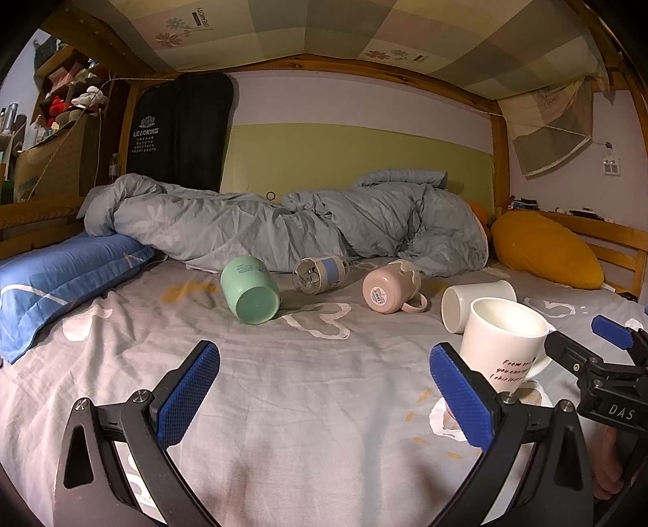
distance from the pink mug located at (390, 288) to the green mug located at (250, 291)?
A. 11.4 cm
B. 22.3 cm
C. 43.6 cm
B. 22.3 cm
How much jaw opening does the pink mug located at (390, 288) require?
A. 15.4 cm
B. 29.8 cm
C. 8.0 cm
C. 8.0 cm
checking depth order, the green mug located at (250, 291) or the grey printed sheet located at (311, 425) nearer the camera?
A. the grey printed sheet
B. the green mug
A. the grey printed sheet
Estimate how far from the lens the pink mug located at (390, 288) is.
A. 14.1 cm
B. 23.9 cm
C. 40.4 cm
C. 40.4 cm
